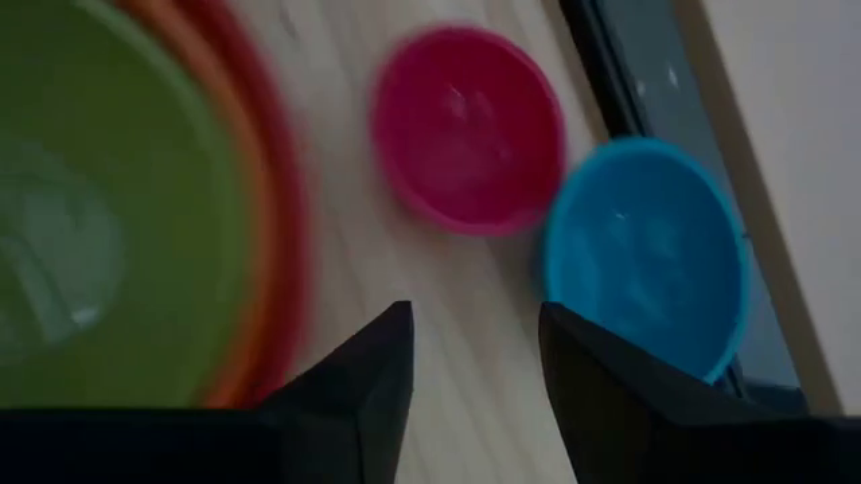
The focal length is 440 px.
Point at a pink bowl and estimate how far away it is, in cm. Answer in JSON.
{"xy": [467, 125], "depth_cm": 27.6}
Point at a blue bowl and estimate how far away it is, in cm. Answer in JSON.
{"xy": [643, 248], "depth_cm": 28.9}
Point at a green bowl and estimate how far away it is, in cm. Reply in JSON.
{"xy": [82, 202], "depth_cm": 19.8}
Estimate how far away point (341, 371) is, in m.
0.07
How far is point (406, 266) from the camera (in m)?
0.26
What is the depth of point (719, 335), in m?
0.26
